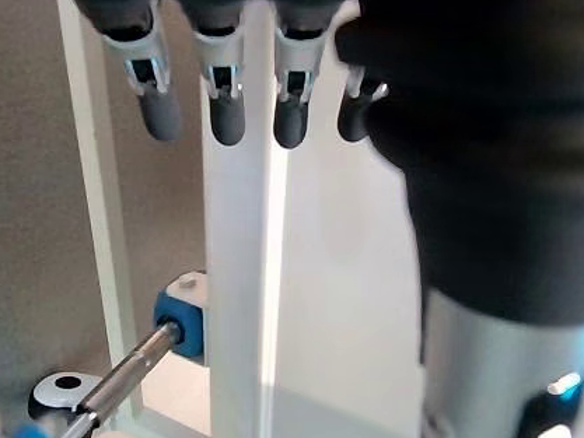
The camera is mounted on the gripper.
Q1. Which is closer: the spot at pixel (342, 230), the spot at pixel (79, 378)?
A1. The spot at pixel (342, 230).

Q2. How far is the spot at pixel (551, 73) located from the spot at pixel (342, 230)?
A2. 14.9 cm.

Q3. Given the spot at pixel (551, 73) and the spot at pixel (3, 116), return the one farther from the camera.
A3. The spot at pixel (3, 116).

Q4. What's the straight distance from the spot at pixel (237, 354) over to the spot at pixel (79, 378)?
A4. 42.7 cm.

